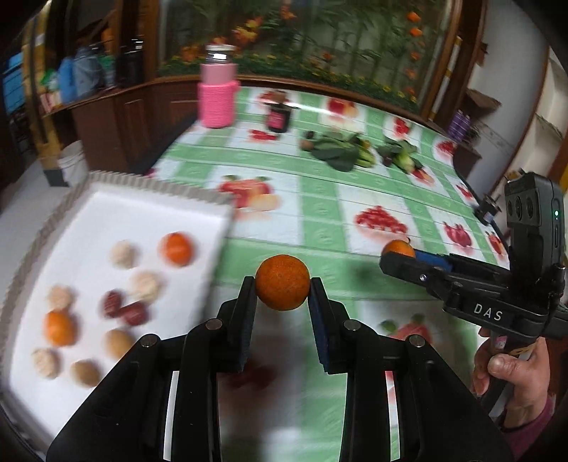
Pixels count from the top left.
Quick check: width of the orange at (x=283, y=278)?
Answer: 3 cm or so.
Check which of the white tray at (x=111, y=207) and the orange at (x=283, y=278) is farther from the camera.
Answer: The white tray, by depth.
